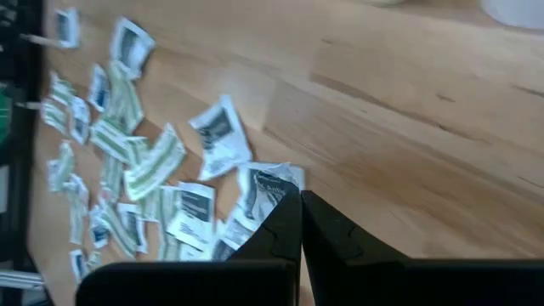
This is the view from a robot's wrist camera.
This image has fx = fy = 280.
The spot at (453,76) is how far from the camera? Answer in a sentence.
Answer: The range from the camera to the spot at (453,76) is 0.123 meters.
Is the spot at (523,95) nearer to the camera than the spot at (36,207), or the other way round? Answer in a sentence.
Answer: Checking the spot at (36,207) against the spot at (523,95), the one with less depth is the spot at (523,95).
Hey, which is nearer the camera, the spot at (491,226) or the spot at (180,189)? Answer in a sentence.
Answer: Looking at the spot at (491,226) and the spot at (180,189), what sits nearer the lens is the spot at (491,226).
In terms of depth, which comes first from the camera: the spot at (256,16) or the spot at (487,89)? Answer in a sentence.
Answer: Looking at the spot at (256,16) and the spot at (487,89), the camera sits closer to the spot at (487,89).
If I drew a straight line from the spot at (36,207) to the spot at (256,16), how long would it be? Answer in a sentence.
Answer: The direct distance between the spot at (36,207) and the spot at (256,16) works out to 0.558 meters.
